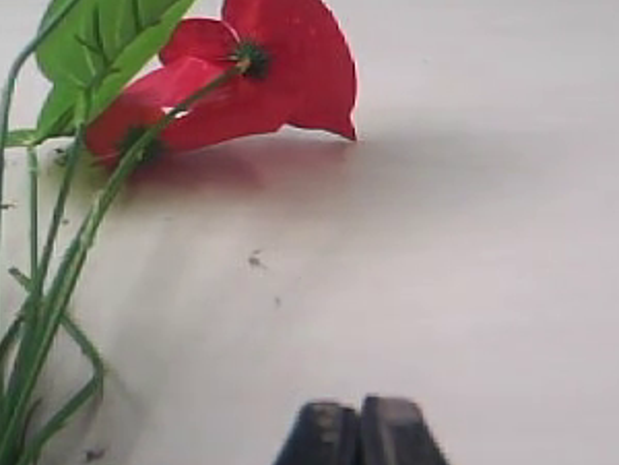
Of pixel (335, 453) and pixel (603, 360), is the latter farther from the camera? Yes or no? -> yes
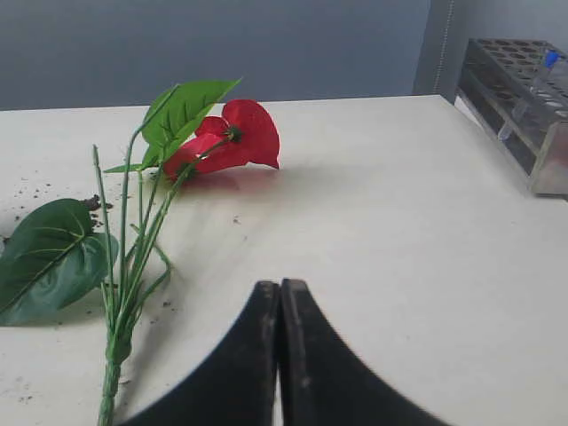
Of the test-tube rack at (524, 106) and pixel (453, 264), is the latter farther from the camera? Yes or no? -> no
